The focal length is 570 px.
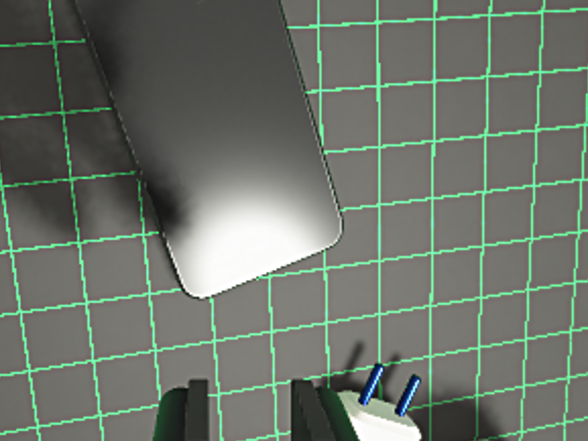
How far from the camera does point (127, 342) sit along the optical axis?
8.80 inches

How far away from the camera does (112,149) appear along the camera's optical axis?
0.663ft

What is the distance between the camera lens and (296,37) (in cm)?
21.5

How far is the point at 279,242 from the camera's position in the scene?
0.226m

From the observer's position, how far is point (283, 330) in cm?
24.6

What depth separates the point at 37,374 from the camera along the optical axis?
0.703ft

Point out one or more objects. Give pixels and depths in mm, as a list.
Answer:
- plug (383, 423): 247 mm
- phone (202, 78): 199 mm

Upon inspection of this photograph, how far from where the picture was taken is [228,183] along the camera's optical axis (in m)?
0.212

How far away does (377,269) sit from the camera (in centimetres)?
25.4

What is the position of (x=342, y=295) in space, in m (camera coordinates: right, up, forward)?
(0.020, -0.032, 0.251)
